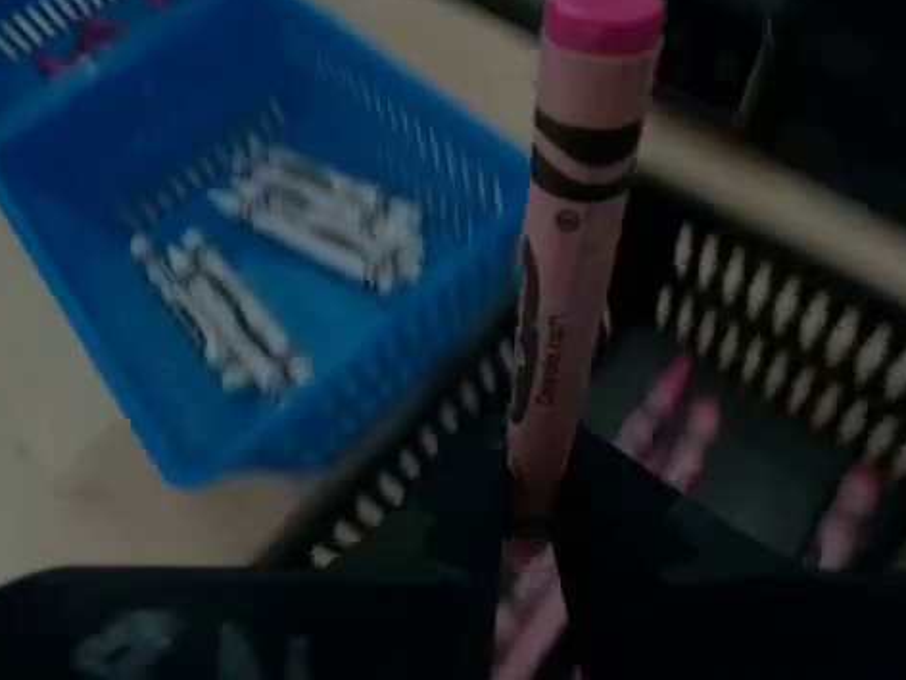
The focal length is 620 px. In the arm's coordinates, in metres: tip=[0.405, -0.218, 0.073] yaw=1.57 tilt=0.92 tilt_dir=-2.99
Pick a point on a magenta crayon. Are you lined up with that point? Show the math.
Magenta crayon: at (603, 27)
Where the gripper would land, going straight down: (561, 542)
Gap right in the image ≈ 0.015 m
Gap up in the image ≈ 0.001 m
Image right, in the arm's axes = (cos(yaw), sin(yaw)) = (cos(1.57), sin(1.57)) = (0.001, 1.000)
Image up, in the arm's axes = (-sin(yaw), cos(yaw)) = (-1.000, 0.001)
Move = gap right * image right + gap up * image up = 0.015 * (0.001, 1.000) + 0.001 * (-1.000, 0.001) = (-0.001, 0.015) m
Target = tip + move = (0.405, -0.218) + (-0.001, 0.015) = (0.404, -0.203) m
Distance to move = sqrt((-0.001)^2 + 0.015^2) = 0.015 m
Lined up (within 0.02 m)? 0.015 < 0.02, so yes
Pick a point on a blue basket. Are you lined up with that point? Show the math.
Blue basket: at (104, 152)
Where the gripper would land, going straight down: (561, 542)
Gap right in the image ≈ -0.145 m
Gap up in the image ≈ 0.128 m
Image right, in the arm's axes = (cos(yaw), sin(yaw)) = (cos(1.57), sin(1.57)) = (0.001, 1.000)
Image up, in the arm's axes = (-sin(yaw), cos(yaw)) = (-1.000, 0.001)
Move = gap right * image right + gap up * image up = -0.145 * (0.001, 1.000) + 0.128 * (-1.000, 0.001) = (-0.128, -0.145) m
Target = tip + move = (0.405, -0.218) + (-0.128, -0.145) = (0.277, -0.363) m
Distance to move = sqrt((-0.128)^2 + (-0.145)^2) = 0.193 m
Lined up (within 0.02 m)? 0.193 >= 0.02, so no
